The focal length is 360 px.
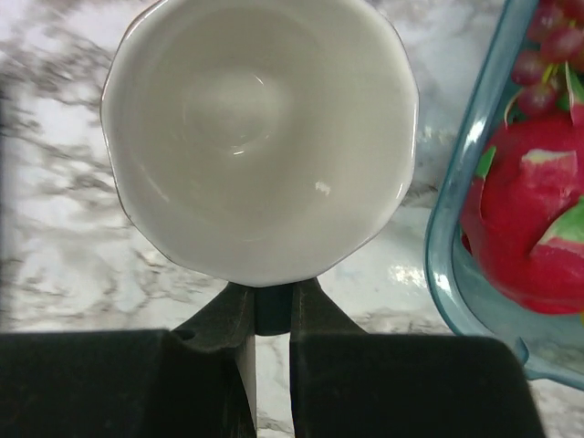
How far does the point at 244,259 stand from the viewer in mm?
106

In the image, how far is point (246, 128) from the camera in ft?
0.39

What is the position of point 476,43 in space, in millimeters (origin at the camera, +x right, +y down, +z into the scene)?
(128, -125, 249)

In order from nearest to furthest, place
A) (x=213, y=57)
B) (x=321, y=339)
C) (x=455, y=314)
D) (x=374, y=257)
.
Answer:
(x=321, y=339)
(x=213, y=57)
(x=455, y=314)
(x=374, y=257)

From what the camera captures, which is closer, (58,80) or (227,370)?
(227,370)

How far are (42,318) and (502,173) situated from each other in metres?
0.43

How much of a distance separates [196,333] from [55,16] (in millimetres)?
345

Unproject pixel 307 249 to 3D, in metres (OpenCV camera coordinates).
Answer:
(0.004, 0.009, 0.109)

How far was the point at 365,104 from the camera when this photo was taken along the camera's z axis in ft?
0.34

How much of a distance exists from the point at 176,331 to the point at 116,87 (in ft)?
0.19

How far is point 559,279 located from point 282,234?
6.45 inches

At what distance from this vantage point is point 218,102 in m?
0.11

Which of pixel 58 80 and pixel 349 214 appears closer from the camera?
pixel 349 214

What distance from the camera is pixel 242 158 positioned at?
119mm

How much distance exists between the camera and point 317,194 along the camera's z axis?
0.376ft

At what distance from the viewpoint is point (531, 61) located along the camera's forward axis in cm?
19.5

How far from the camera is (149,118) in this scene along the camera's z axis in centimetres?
9.6
